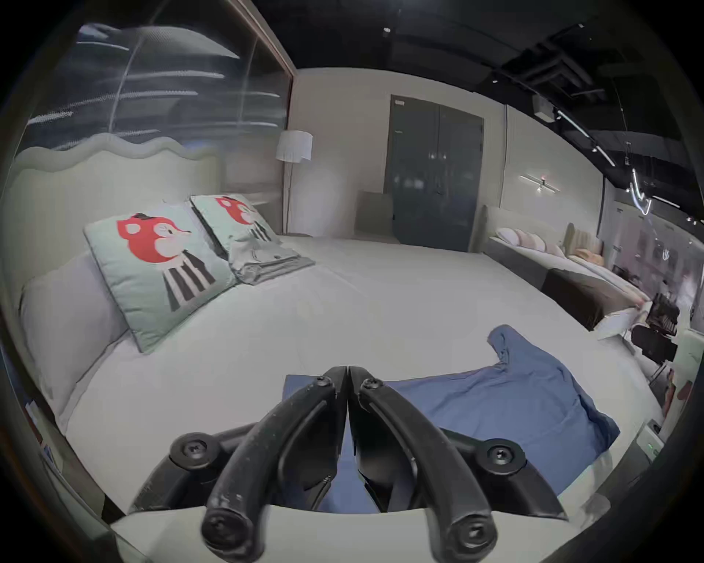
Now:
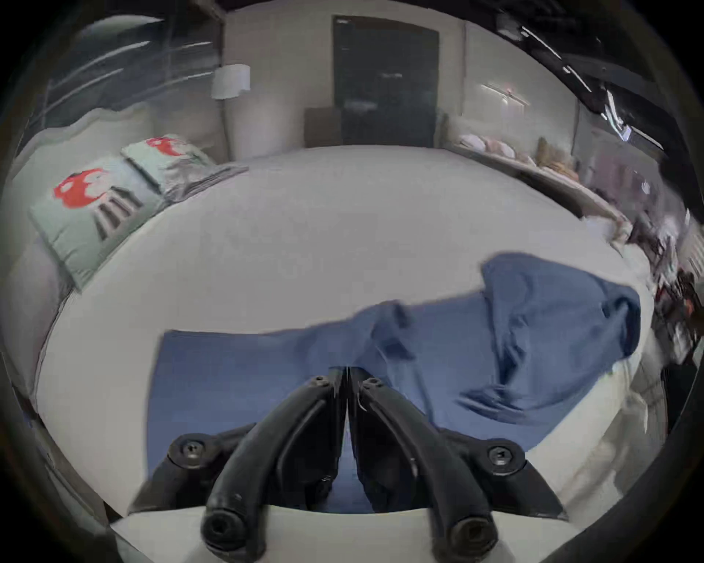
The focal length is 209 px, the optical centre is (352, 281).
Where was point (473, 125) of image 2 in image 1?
[509, 216]
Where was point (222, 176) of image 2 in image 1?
[290, 265]
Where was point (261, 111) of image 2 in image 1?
[318, 182]
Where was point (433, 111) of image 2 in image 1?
[474, 205]
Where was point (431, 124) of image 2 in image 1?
[471, 216]
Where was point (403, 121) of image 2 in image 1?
[446, 212]
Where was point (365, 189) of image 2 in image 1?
[434, 336]
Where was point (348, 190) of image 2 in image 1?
[421, 336]
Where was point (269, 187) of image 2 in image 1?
[348, 310]
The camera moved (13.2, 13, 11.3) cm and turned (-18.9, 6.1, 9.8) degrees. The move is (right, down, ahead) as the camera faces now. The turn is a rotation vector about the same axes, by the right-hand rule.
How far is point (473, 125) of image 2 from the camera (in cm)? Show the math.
Match in image 1: (509, 216)
Lens distortion: too large to triangulate
Depth ≈ 210.8 cm
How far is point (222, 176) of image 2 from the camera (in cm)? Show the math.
Match in image 1: (290, 265)
Lens distortion: too large to triangulate
Depth ≈ 61.8 cm
